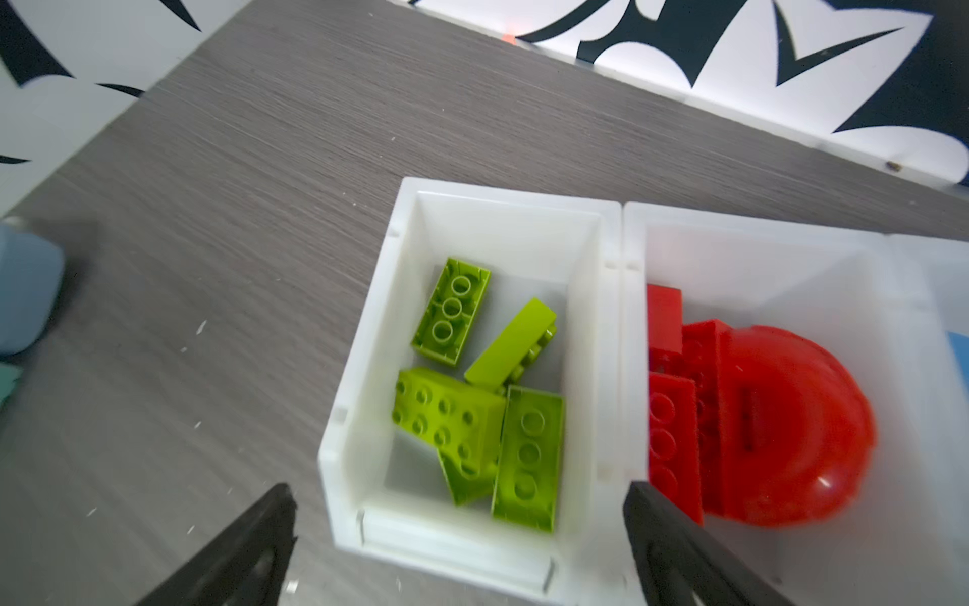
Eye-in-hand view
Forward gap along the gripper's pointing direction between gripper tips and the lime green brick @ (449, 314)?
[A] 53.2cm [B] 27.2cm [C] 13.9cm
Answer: C
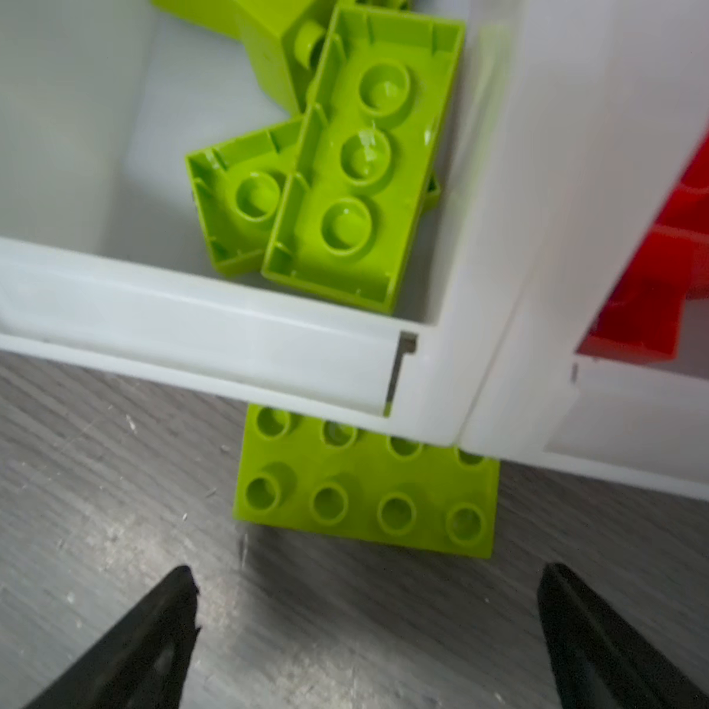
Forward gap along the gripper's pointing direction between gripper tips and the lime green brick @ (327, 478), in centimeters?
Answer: 1.2cm
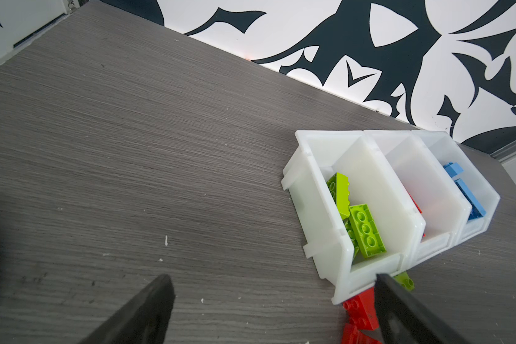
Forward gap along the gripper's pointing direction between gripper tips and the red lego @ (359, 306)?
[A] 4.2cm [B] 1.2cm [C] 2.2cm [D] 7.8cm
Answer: D
